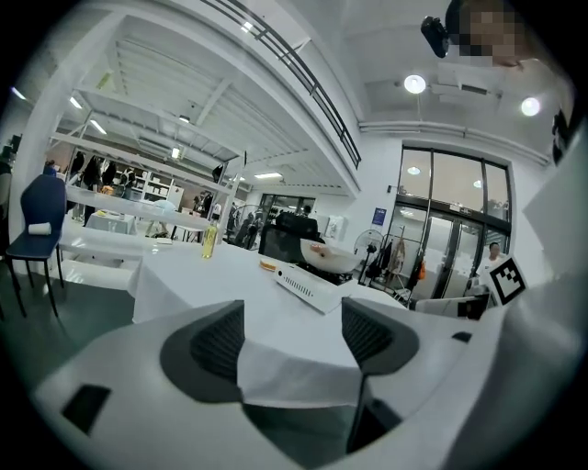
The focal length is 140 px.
From this vantage point, how far off is the spot at (x=263, y=272) in metres? Leave out the unit.
Answer: 0.65
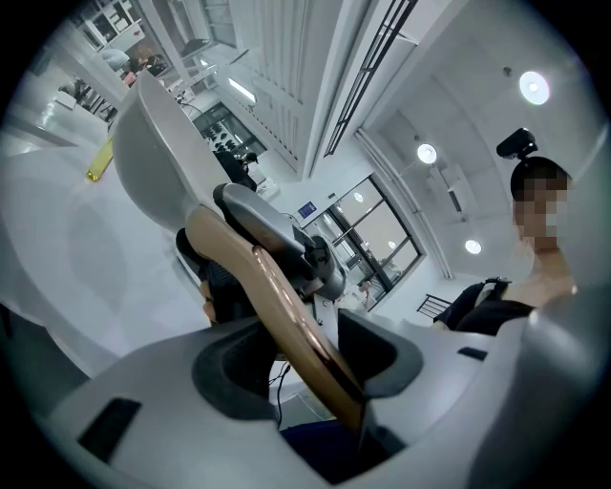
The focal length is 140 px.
From this vantage point, how far off is the spot at (x=372, y=279) in metres? Leave out the unit.
Answer: 4.44
